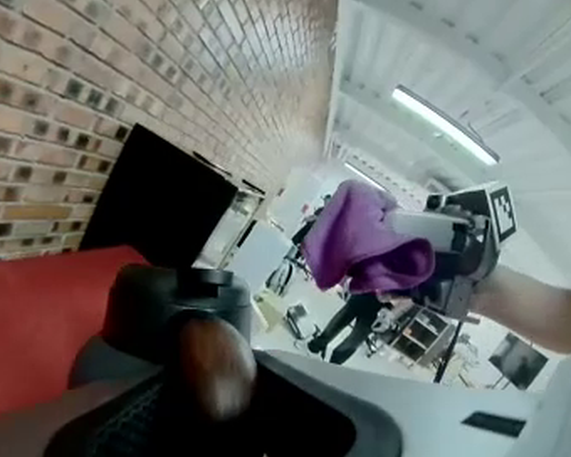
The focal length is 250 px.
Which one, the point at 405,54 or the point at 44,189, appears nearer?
the point at 44,189

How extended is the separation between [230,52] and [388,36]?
7.081 feet

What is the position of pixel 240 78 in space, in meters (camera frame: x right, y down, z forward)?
(-0.178, -0.704, 1.063)

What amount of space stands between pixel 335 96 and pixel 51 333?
3.732 m

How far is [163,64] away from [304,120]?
2.186 m

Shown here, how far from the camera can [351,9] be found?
6.653 feet

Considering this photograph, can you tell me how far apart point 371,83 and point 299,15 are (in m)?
2.413

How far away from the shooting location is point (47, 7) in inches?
9.45

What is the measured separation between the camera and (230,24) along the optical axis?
0.767 metres

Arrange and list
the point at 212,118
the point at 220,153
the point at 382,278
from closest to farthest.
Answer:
1. the point at 382,278
2. the point at 212,118
3. the point at 220,153

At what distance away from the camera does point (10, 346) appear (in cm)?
18.8

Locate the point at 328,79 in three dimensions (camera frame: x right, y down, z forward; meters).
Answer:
(0.518, -1.559, 2.520)

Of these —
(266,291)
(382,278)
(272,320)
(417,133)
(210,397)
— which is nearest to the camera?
(210,397)

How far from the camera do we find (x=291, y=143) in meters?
2.715

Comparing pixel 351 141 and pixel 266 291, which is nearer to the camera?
pixel 266 291

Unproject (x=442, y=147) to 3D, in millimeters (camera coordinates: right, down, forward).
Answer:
(2247, -1095, 3391)

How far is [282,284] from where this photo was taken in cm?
296.7

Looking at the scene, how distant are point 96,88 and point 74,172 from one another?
0.835 ft

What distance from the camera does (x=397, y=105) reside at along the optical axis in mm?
3359

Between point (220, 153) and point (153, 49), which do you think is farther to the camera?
point (220, 153)

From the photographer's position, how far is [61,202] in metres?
0.556

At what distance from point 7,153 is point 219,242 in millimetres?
623

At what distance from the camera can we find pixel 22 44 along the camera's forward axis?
240 millimetres
